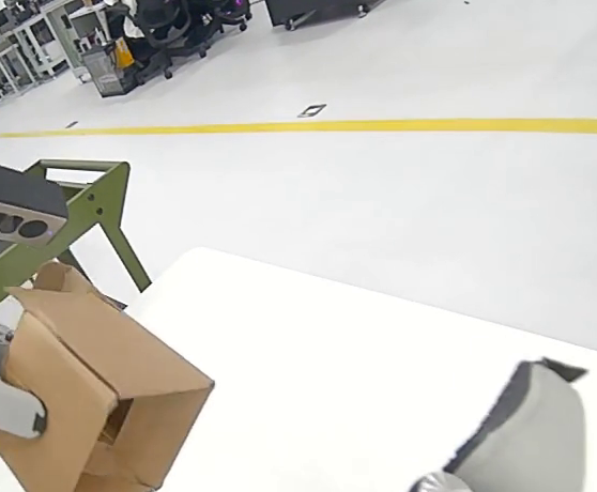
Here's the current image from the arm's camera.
Q: Looking at this photo, what's the depth of point x=470, y=234 in m? Digits only.
A: 1.70
Q: Estimate how far from the lens point x=369, y=170 is. Give it in m. Digits only.
A: 2.22
Q: How much distance lies between point x=109, y=479 and point x=573, y=21, point to point in m? Digits only.
A: 2.99
Q: how far away is point x=470, y=403 from point x=174, y=216
Give it in m. Digits only.
A: 2.14
Q: What distance is there between point x=470, y=234 and point x=369, y=170 in m? Digits only.
A: 0.63
Q: So is point x=573, y=21 further from the camera than 4.6 metres, would you say? Answer yes or no.
A: no
Q: whats closer to the camera point x=109, y=479 or point x=161, y=90
A: point x=109, y=479
